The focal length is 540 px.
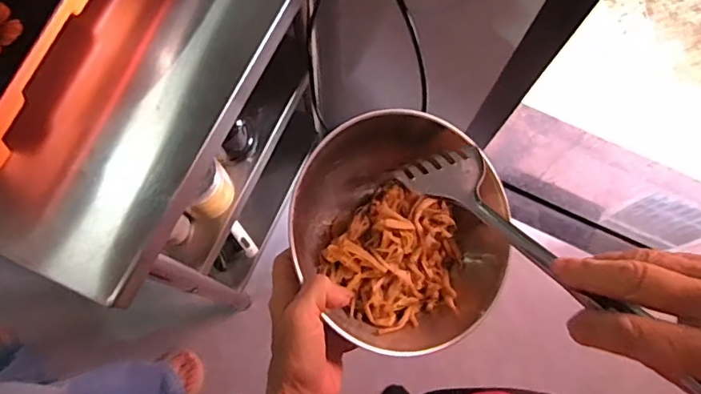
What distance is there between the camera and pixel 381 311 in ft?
1.43

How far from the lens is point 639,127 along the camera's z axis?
5.404 ft

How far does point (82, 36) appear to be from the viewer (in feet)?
1.79

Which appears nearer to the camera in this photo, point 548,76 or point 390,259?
point 390,259

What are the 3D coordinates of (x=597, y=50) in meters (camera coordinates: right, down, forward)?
(0.719, -0.428, 1.562)

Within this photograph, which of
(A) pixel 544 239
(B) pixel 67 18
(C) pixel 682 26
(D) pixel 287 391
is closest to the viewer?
(D) pixel 287 391

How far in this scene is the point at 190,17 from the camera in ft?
2.28

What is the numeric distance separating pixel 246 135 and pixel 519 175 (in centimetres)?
75.6

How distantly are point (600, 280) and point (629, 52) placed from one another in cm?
151.7

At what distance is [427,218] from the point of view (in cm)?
45.5

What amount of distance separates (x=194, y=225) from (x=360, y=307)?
43.9 cm

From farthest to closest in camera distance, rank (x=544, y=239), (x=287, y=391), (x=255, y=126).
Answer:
(x=544, y=239)
(x=255, y=126)
(x=287, y=391)

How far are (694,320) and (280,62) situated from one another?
0.68 m

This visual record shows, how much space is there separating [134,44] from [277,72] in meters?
0.25

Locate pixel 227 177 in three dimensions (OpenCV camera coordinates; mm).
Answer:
(-180, -29, 788)

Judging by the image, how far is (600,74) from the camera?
5.218 feet

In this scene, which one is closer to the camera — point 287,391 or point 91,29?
point 287,391

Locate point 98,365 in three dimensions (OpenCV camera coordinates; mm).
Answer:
(-603, 404, 1285)

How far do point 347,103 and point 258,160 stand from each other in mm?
383

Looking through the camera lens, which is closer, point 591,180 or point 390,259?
point 390,259

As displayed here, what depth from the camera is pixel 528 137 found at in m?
1.34

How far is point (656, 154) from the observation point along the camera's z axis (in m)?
1.67

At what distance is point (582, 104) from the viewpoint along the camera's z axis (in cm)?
165.6
